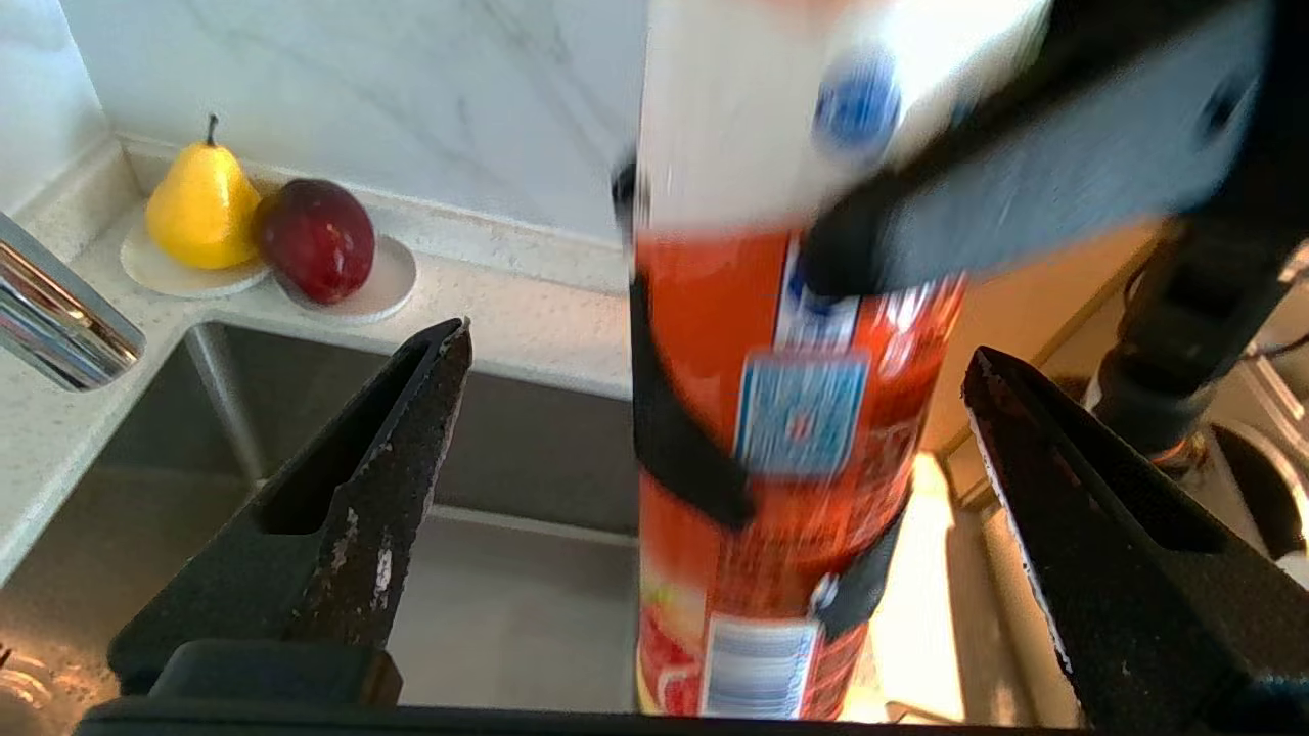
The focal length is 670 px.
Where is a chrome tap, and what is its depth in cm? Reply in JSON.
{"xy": [65, 330], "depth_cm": 16.9}
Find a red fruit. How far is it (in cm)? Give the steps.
Pixel: (311, 226)
Endpoints: (282, 187), (353, 291)
Apparent span = √((353 − 282)² + (291 − 187)²) = 126 px
Physical span ≈ 8.2 cm
Depth = focal length × physical span ÷ apparent span = 670 × 8.2 ÷ 126 = 43.6 cm
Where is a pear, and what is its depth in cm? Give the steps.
Pixel: (201, 202)
Endpoints: (148, 232), (247, 178)
Apparent span = √((247 − 148)² + (232 − 178)²) = 113 px
Physical span ≈ 7.6 cm
Depth = focal length × physical span ÷ apparent span = 670 × 7.6 ÷ 113 = 45.1 cm
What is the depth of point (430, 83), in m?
0.440
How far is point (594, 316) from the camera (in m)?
0.545
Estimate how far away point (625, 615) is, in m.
0.619
